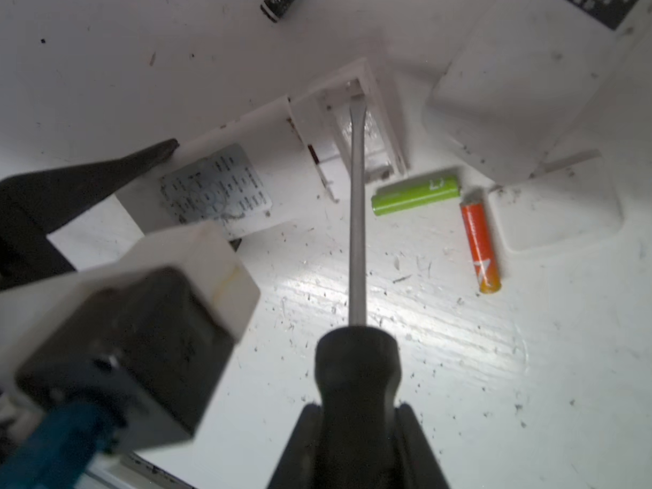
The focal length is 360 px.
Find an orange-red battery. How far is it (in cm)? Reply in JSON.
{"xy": [485, 264], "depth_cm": 17.1}
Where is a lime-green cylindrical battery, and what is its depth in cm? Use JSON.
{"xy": [418, 192], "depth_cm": 17.5}
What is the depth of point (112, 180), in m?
0.152
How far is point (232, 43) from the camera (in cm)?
19.6
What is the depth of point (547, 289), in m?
0.172
